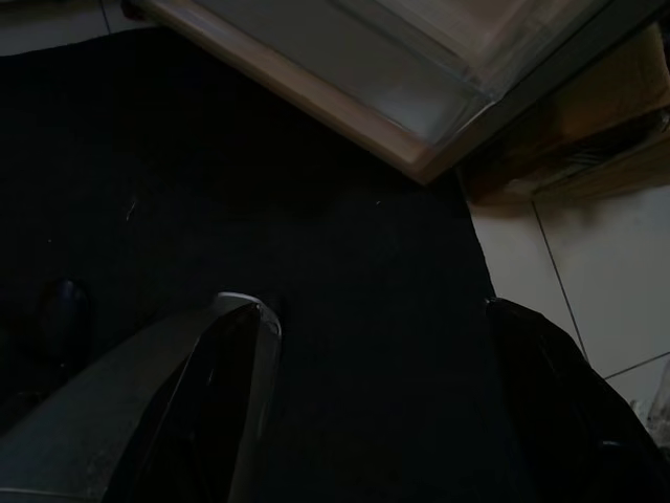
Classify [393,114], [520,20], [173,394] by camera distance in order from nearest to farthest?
[173,394] → [520,20] → [393,114]

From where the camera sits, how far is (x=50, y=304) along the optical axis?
0.539 meters

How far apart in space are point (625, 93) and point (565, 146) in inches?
2.76

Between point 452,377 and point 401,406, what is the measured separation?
0.085 meters

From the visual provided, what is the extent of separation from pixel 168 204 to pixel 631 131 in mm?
533

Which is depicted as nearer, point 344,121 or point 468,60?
point 468,60

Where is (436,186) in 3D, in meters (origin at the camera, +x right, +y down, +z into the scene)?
(0.151, -0.091, 0.637)

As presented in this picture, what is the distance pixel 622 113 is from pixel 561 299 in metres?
0.386

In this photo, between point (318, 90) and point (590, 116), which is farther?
point (318, 90)

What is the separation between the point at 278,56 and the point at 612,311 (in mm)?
629

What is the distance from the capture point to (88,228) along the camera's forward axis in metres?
0.568

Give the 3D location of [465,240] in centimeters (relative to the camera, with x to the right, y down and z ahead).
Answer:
(19.6, -0.9, 63.9)

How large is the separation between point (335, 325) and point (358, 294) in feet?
0.175

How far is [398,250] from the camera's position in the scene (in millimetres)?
617

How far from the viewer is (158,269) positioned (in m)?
0.570

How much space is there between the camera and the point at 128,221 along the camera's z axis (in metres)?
0.575

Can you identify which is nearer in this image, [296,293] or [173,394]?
[173,394]

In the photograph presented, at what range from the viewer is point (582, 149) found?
402mm

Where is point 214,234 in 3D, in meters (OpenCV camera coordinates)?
(-0.167, -0.017, 0.583)

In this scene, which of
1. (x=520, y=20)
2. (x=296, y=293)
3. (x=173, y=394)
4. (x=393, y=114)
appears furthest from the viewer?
(x=296, y=293)

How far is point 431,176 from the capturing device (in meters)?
0.544

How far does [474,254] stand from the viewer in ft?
2.099

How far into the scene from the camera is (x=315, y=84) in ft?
1.652
